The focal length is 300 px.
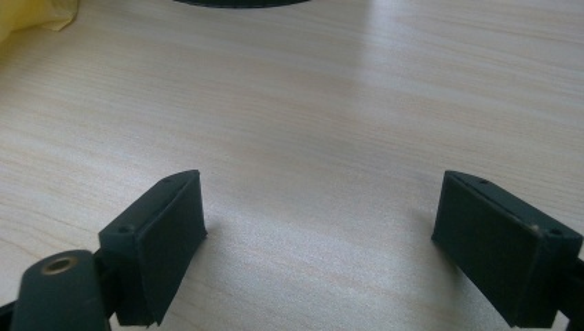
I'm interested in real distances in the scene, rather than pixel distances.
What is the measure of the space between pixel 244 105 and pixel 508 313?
0.117m

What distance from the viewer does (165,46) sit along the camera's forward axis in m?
0.164

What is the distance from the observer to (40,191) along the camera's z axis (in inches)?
4.44

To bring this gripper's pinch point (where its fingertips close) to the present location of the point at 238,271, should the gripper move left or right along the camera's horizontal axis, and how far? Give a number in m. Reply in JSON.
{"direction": "left", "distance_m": 0.026}

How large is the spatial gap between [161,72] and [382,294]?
0.141m

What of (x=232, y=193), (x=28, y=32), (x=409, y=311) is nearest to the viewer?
(x=409, y=311)

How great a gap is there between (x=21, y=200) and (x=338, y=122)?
127 mm

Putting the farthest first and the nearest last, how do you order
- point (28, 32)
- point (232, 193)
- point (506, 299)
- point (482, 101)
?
point (28, 32) → point (482, 101) → point (232, 193) → point (506, 299)

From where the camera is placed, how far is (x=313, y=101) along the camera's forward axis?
0.459ft

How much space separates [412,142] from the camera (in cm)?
12.6

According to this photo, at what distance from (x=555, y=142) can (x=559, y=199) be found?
0.096 ft

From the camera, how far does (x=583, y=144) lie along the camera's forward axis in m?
0.125

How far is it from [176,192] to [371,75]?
0.114 metres

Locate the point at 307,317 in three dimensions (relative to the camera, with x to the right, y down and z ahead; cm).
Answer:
(0.5, 4.5, 8.9)

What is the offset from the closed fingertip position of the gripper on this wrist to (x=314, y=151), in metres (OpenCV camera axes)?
(0.001, -0.013, 0.011)

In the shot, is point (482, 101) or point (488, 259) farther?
point (482, 101)

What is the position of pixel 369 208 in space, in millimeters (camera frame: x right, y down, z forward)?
(28, 16, 109)

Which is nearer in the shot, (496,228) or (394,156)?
(496,228)

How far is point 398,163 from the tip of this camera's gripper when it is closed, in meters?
0.036

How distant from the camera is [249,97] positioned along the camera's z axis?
0.464ft

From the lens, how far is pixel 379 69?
0.152 metres

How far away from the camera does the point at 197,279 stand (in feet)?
0.312

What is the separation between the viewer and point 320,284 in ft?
0.309

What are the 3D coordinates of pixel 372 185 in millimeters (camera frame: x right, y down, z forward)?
(31, 8, 114)

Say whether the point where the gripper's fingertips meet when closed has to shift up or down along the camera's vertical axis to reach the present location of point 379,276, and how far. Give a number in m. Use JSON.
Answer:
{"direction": "down", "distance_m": 0.029}

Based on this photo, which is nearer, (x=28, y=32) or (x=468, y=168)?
(x=468, y=168)

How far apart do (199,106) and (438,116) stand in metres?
0.109
